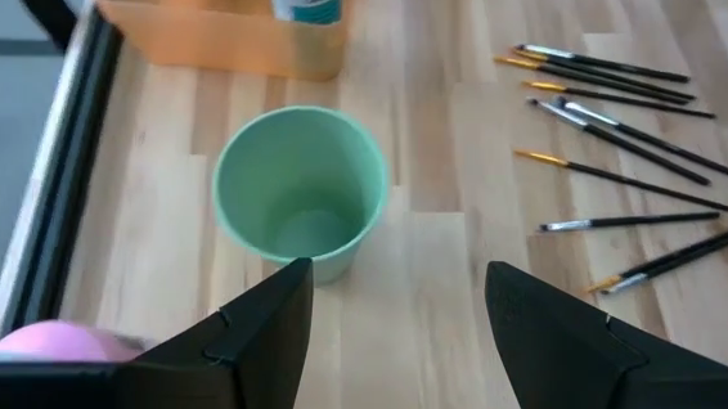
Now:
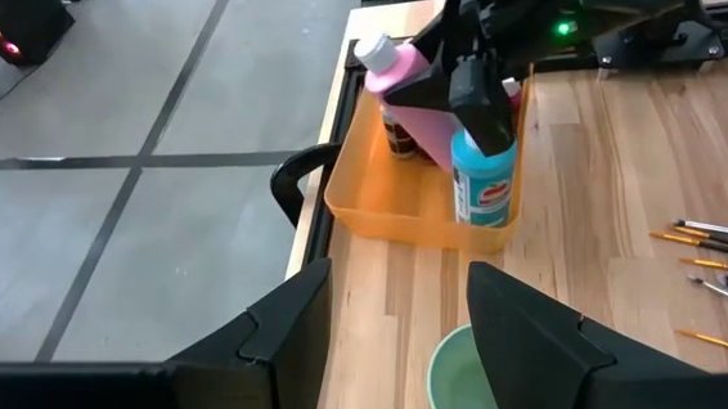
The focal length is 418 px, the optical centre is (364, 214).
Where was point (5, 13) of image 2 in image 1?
out of view
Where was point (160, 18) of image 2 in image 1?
out of view
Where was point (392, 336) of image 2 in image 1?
[201, 179]
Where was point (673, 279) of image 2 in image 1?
[513, 102]
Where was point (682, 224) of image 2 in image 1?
[522, 48]
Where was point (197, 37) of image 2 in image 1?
out of view
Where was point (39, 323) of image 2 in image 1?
out of view
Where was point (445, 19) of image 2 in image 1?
out of view
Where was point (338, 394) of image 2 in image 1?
[127, 254]
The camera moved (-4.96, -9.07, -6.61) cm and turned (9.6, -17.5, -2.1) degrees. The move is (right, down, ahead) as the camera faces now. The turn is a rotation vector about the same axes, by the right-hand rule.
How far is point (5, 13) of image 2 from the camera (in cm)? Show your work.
In image 1: out of view, so can't triangulate
Depth: about 244.6 cm
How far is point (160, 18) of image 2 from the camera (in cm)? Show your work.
In image 1: out of view, so can't triangulate
Depth: about 267.2 cm
